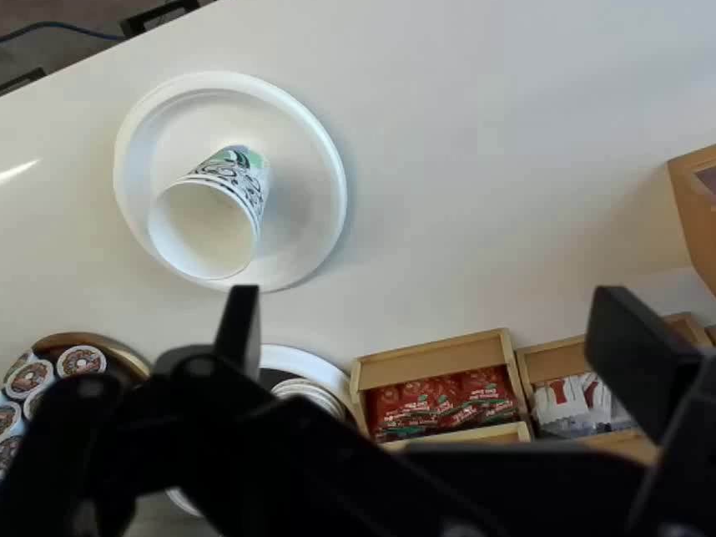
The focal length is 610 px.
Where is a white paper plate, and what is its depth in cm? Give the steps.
Location: (209, 110)
Edge pixels: (113, 174), (346, 186)
Size in pixels = √((346 − 113)² + (186 − 174)²) = 233 px
Actual size ≈ 22.3 cm
Distance = focal length × actual size ÷ size in pixels = 610 × 22.3 ÷ 233 = 58.4 cm
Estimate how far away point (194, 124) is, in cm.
56.8
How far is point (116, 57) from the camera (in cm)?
55.4
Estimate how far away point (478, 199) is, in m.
0.555
